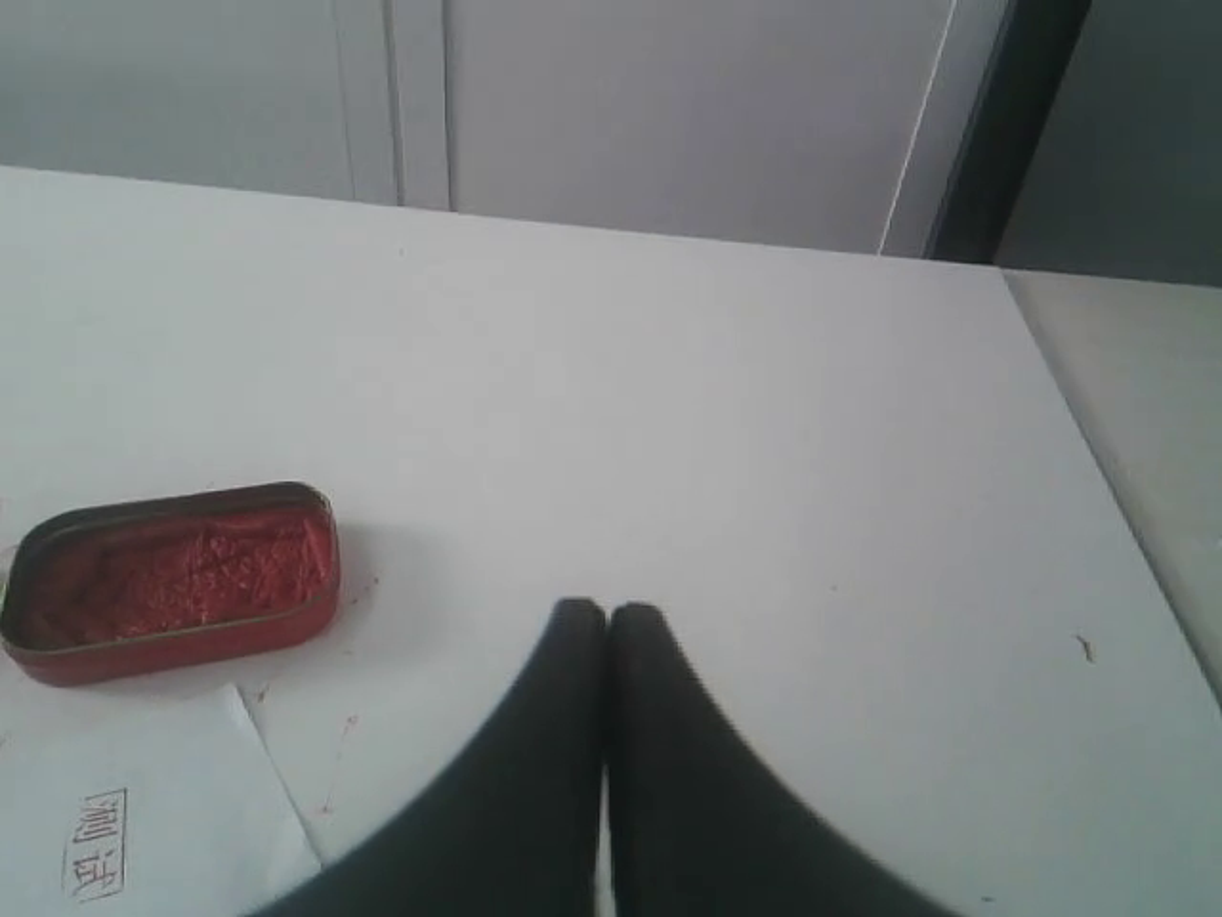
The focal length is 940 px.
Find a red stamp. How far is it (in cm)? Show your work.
Location: (96, 854)
Edge pixels: (67, 846), (125, 846)
Size in the image = 125 - 67 = 58 px
Actual size: about 2.1 cm
Distance = focal length * actual size / size in the image = 940 * 2.1 / 58 = 34.0 cm
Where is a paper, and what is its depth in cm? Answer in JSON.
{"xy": [159, 812], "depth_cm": 35.9}
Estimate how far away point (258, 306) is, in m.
0.611
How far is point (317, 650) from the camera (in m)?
0.418
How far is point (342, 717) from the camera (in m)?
0.394
